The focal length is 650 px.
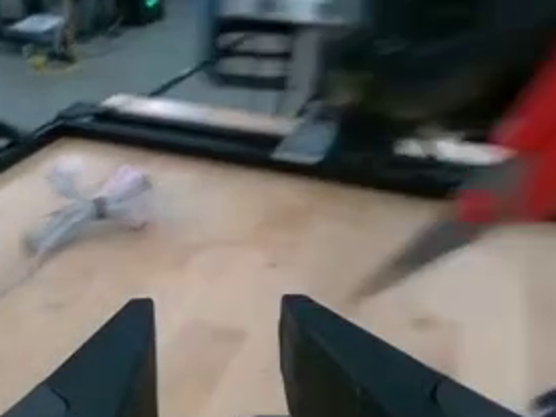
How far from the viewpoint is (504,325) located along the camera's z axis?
52.7 centimetres

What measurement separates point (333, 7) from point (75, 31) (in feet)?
15.435

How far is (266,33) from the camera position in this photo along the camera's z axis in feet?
0.743

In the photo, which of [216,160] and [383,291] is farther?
[216,160]

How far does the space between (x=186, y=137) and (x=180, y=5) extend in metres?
5.344

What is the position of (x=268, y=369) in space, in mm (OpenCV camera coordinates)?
(-8, 110, 454)

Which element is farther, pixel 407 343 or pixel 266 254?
pixel 266 254

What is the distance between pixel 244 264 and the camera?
0.571m

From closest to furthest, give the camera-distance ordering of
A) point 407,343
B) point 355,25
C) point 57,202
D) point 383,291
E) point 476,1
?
point 476,1, point 355,25, point 407,343, point 383,291, point 57,202

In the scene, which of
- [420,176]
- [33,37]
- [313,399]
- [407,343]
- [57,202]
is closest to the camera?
[313,399]

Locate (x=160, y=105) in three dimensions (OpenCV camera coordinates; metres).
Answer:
(-0.170, -0.147, 0.923)

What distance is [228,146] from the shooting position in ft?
2.509

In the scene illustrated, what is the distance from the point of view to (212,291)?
0.532m

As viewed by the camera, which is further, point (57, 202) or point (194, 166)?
point (194, 166)

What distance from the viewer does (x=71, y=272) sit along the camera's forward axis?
1.750 feet

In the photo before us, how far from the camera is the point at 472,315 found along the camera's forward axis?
21.03 inches

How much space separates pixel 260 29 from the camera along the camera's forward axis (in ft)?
0.740

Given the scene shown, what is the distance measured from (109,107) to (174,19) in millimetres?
4760

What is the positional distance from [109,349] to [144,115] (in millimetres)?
785

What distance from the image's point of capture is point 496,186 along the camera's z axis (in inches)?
7.56

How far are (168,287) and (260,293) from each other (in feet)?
0.247

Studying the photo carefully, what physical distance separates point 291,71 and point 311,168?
0.505m

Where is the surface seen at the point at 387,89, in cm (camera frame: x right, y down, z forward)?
(3.2, -3.6, 20.8)
